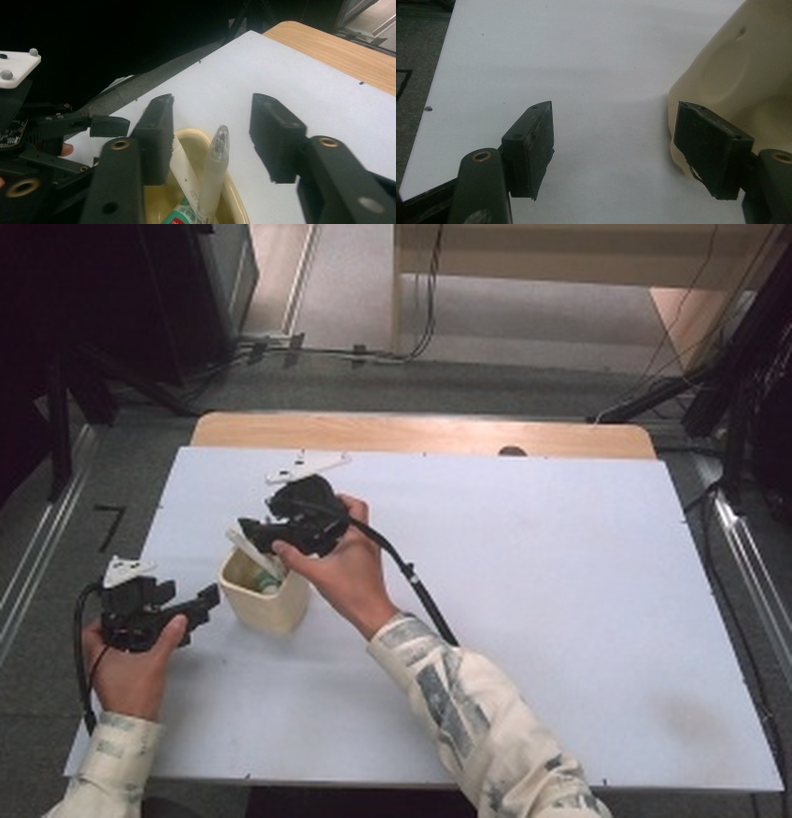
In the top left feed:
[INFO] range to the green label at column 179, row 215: 14.8 cm.
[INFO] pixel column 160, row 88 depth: 32.6 cm.
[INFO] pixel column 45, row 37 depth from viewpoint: 88.9 cm.
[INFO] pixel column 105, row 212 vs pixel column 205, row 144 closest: Pixel column 105, row 212.
